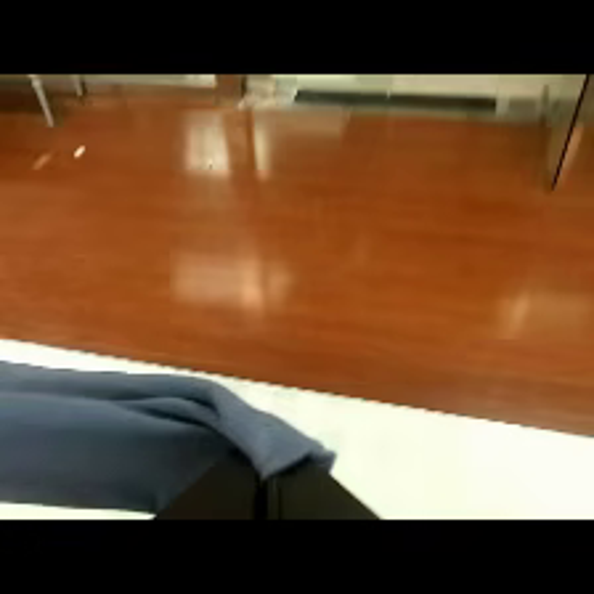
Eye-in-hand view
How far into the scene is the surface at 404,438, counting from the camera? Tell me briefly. The surface at 404,438 sits about 79.8 centimetres away.
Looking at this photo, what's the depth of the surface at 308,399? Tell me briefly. Depth: 85.1 centimetres.
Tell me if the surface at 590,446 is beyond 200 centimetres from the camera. nope
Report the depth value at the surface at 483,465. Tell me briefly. About 76.2 centimetres from the camera.
